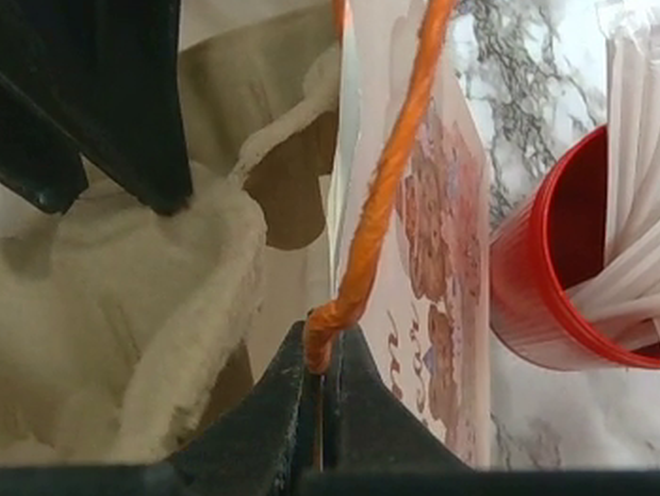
Prompt: Depth estimate for the spot at pixel 38,106, please. [inches]
Response: Roughly 5.6 inches

Prompt: Please verify whether the lens is less than 3 inches from the spot at pixel 174,383.
Response: No

Prompt: Which one is more in the foreground, the spot at pixel 91,183 or the spot at pixel 555,338?
Response: The spot at pixel 91,183

Prompt: Figure out whether the spot at pixel 29,374 or the spot at pixel 551,342 is nearer the camera.
Response: The spot at pixel 29,374

Prompt: What is the distance between the camera and the spot at pixel 31,381 in inches?
Response: Roughly 7.2 inches

Prompt: Estimate the distance that separates the spot at pixel 38,106 and the spot at pixel 29,374. [inches]
Response: Roughly 2.8 inches

Prompt: Not the pixel distance, the real one: how far is the spot at pixel 91,183 from the spot at pixel 174,383 in inches?
Response: Roughly 2.8 inches

